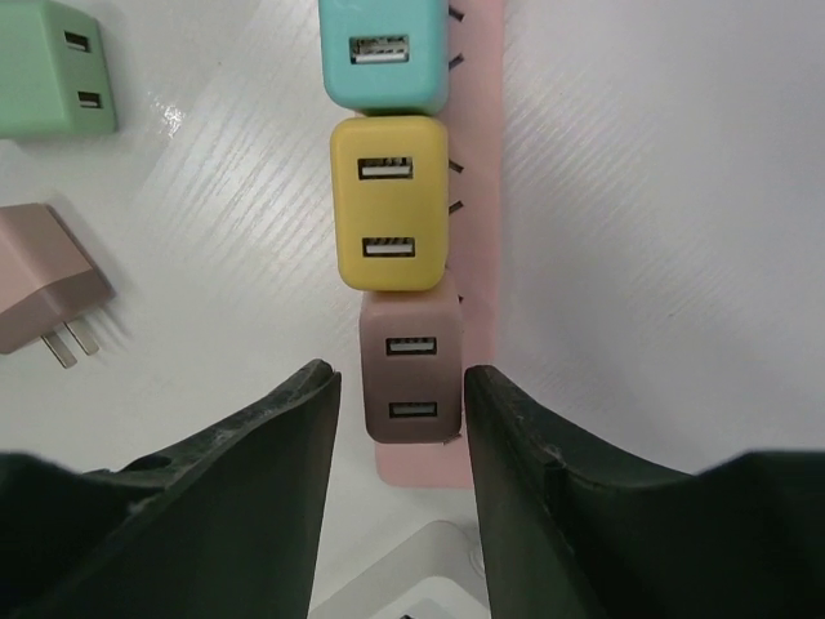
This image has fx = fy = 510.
where is the brown plug at <409, 369> relative to the pink power strip at <480, 155> in camera left/right, up/down, forward/back terms? [millimetres]
left by 21, down by 62, back by 24

What camera-frame translation would place the teal plug at <386, 52> exactly where the brown plug at <409, 369> is (left/right, up/down, forward/back)? [millimetres]
right by 5, down by 70, forward by 23

Does the width of the brown plug at <409, 369> exceed 50 mm?
no

So if the teal plug at <386, 52> were to go to where the yellow plug at <391, 201> is, what's that move in the camera's left/right, up/down and forward/back? [millimetres]
right by 1, down by 30, forward by 9

